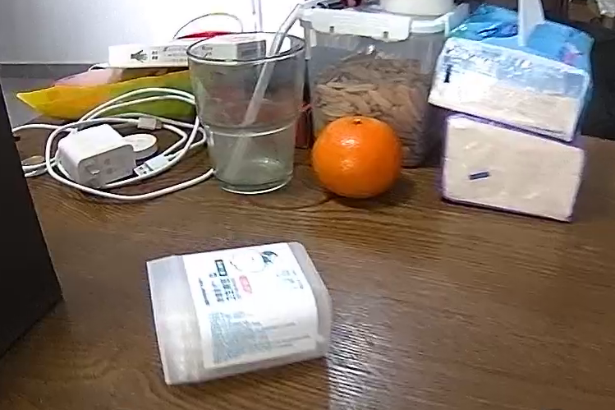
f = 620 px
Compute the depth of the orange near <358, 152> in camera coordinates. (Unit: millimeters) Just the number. 418
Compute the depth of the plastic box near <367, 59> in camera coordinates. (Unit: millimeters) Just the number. 447
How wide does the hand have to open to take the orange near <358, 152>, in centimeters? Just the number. 6
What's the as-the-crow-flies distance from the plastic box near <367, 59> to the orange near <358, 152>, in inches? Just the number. 3
